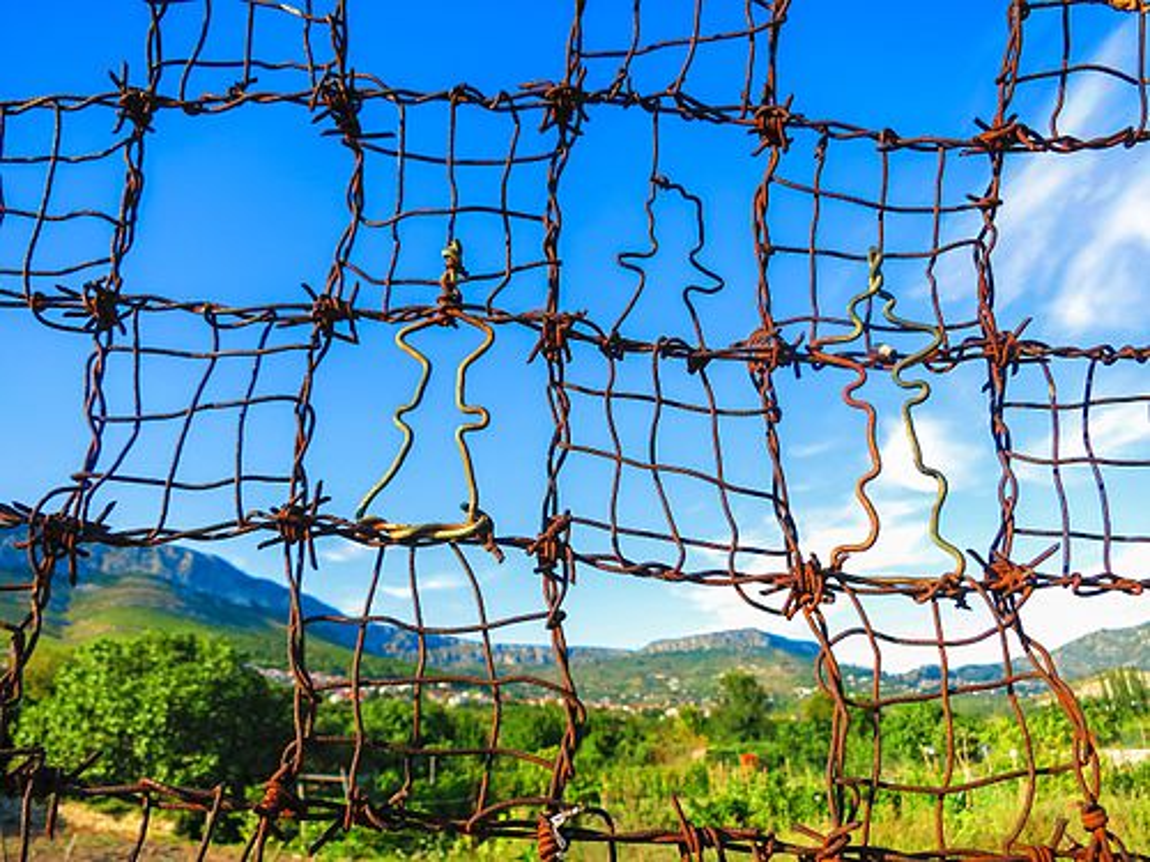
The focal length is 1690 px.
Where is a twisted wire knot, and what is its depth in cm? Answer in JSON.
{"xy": [1003, 136], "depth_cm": 88.5}
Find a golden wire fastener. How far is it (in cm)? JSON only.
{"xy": [461, 433], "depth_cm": 79.5}
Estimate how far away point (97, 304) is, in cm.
83.2
